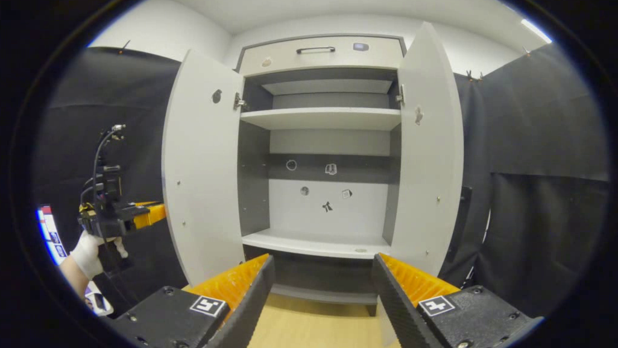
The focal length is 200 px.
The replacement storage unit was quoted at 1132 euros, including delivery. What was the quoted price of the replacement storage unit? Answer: 1132 euros
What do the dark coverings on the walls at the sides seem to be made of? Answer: They seem to be made of black fabric or a similar sheet material.
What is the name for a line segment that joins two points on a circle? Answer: A line segment joining two points on a circle is called a chord.
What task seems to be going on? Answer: You seem to be working with the doors of a cabinet, perhaps opening or closing them.
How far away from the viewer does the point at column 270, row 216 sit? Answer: 68.9 centimeters
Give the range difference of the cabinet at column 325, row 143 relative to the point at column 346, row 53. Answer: 28.2 centimeters
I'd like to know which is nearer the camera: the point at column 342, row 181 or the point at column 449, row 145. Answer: the point at column 449, row 145
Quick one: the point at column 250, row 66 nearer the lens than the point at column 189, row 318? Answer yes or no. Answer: no
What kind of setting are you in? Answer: You are in an indoor space with white upper walls, dark sheets hung at the sides and a light wood-coloured floor.
